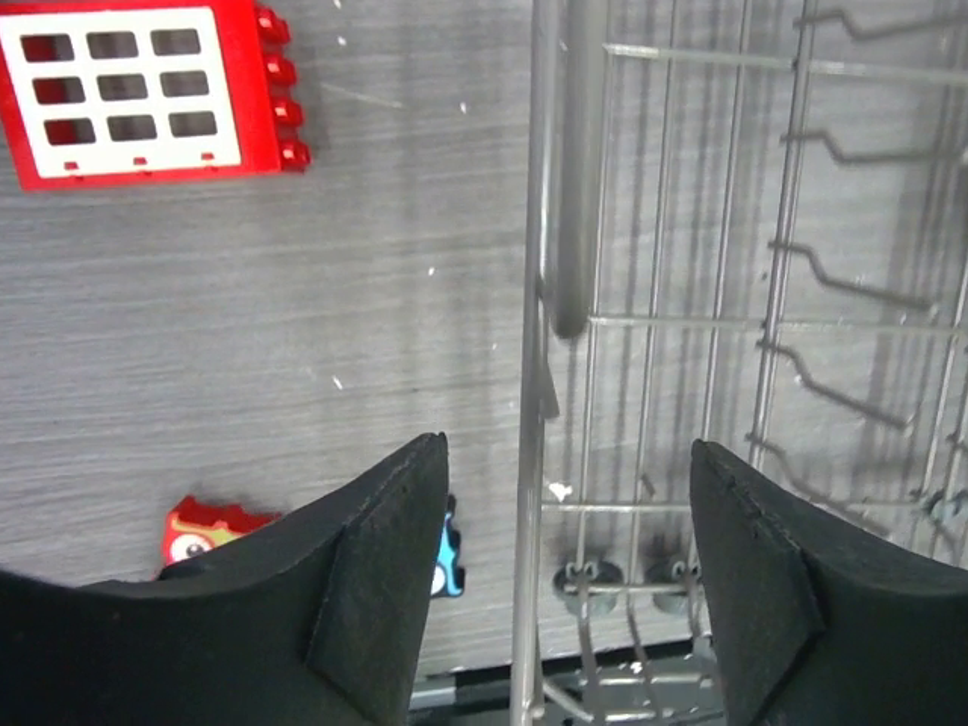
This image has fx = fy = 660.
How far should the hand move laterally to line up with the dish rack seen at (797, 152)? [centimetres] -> right 10.6 cm
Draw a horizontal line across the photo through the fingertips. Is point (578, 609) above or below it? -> below
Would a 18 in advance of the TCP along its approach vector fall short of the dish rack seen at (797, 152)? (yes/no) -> no
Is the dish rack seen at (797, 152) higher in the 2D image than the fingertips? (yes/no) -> yes
